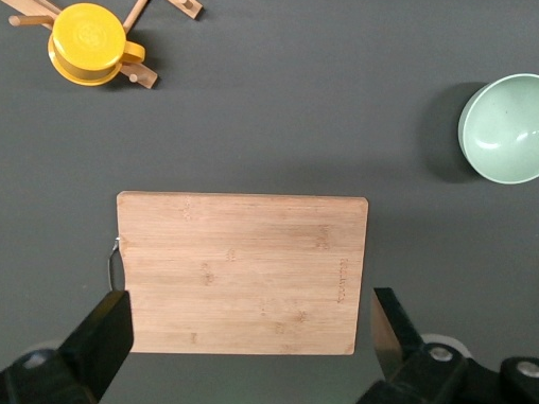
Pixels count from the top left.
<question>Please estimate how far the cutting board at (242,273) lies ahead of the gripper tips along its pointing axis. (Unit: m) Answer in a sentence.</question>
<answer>Looking down the gripper's axis, the fingertips are behind the cutting board at (242,273) by 0.393 m.</answer>
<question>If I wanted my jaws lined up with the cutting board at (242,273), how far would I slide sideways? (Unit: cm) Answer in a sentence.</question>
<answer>I need to move sideways to line up with the cutting board at (242,273), and the move is 4.1 cm left.</answer>
